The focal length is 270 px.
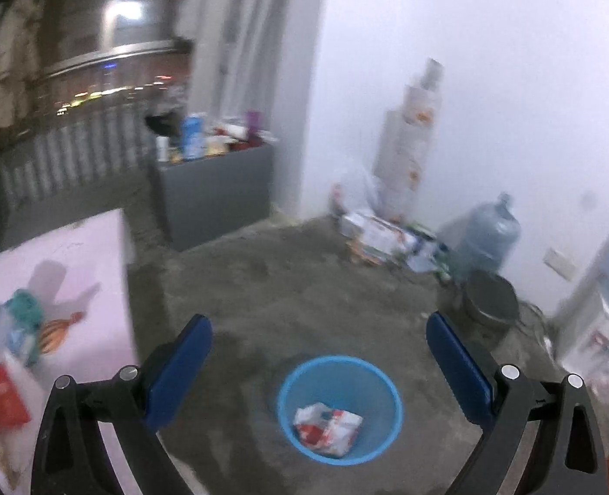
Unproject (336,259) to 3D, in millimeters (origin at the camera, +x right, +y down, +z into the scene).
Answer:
(144, 54, 1196)

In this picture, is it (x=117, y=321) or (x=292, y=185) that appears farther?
(x=292, y=185)

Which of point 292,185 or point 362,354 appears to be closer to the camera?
point 362,354

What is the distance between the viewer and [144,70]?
5.121ft

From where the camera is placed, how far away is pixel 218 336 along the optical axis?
2.636ft

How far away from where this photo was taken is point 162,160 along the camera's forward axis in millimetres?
964

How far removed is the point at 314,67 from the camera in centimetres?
97.0

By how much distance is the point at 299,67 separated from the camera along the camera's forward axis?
40.55 inches

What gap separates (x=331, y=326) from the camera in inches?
35.01

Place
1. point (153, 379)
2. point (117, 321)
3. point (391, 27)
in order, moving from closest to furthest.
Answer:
point (153, 379) → point (117, 321) → point (391, 27)

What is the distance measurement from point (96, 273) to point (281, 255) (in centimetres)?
88.5

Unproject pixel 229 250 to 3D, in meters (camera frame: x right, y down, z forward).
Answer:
(-0.337, 0.013, 1.170)

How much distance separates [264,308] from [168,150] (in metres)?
0.75

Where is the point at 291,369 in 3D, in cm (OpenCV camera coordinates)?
(-4.4, 36.4, 74.3)

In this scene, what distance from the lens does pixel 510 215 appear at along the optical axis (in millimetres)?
901

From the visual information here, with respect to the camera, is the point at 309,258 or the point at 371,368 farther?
the point at 309,258

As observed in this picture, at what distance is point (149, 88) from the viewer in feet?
5.52

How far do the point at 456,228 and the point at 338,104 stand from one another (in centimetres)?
85.5

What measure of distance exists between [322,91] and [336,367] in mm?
1100

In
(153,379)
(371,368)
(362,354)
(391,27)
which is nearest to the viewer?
(153,379)

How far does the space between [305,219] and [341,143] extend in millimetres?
445

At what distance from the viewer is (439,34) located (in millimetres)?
883

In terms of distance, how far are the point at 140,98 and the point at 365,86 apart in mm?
1834
